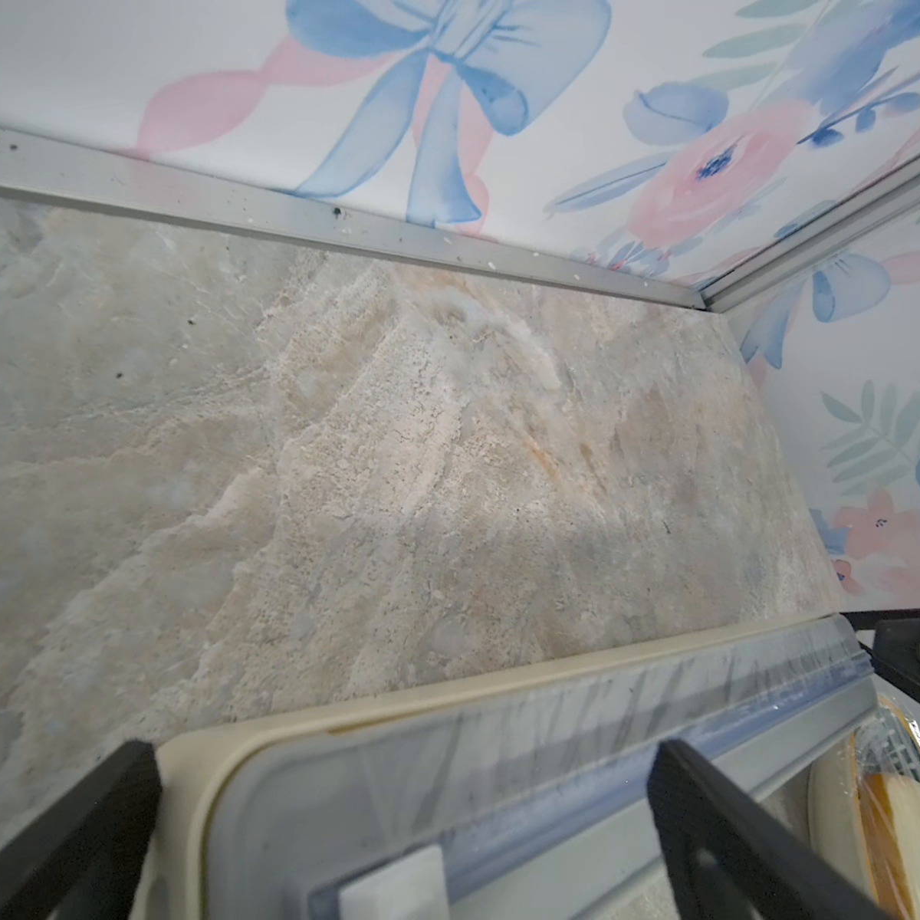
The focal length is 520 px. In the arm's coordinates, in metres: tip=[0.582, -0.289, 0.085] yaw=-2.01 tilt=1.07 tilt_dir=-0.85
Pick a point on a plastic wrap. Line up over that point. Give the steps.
Plastic wrap: at (887, 832)
Spot straight below the gripper: (274, 755)
Offset right in the picture ≈ 0.357 m
Offset up in the picture ≈ -0.040 m
Picture right, in the arm's axes = (cos(yaw), sin(yaw)) = (cos(-2.01), sin(-2.01)) = (-0.425, -0.905)
Picture up, in the arm's axes = (-sin(yaw), cos(yaw)) = (0.905, -0.425)
Move = offset right × picture right + offset up × picture up = 0.357 × (-0.425, -0.905) + (-0.040) × (0.905, -0.425) = (-0.188, -0.306) m
New position = tip + move = (0.582, -0.289) + (-0.188, -0.306) = (0.394, -0.595) m
Length of the move = √((-0.188)² + (-0.306)²) = 0.359 m
Lined up already (within 0.02 m)? 0.359 ≥ 0.02, so no
